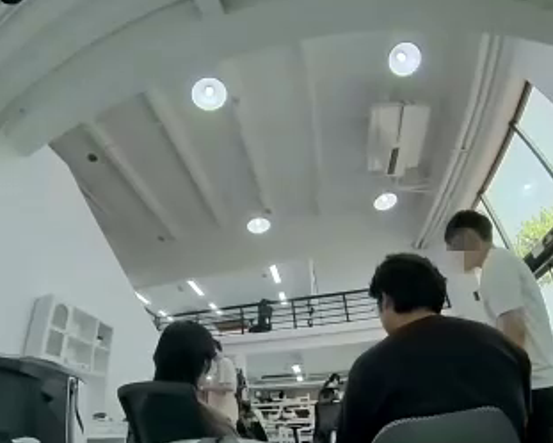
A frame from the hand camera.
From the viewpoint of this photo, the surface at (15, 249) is 1.67 m away.
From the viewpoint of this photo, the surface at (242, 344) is 5.51 m away.
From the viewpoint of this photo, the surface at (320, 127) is 5.14 m away.
